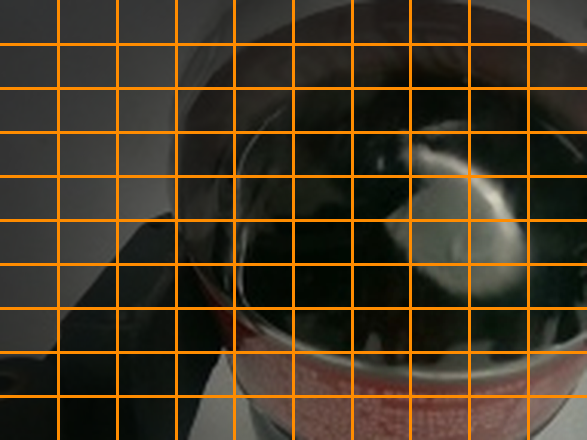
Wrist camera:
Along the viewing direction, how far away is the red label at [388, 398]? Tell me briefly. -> Looks like 74 millimeters.
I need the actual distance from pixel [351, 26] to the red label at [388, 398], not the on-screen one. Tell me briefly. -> Estimated: 40 millimeters.
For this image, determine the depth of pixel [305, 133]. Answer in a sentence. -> I'd estimate 70 millimeters.
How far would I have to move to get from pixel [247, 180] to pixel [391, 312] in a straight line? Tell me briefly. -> Around 21 millimeters, point to point.
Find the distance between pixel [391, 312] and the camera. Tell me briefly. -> Roughly 69 millimeters.
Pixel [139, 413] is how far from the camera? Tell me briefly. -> 72 millimeters, roughly.
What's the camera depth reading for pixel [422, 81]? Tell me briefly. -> 67 millimeters.
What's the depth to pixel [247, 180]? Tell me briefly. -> About 74 millimeters from the camera.
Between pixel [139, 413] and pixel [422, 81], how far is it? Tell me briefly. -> ~45 millimeters
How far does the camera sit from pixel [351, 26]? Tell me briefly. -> Somewhere near 69 millimeters.
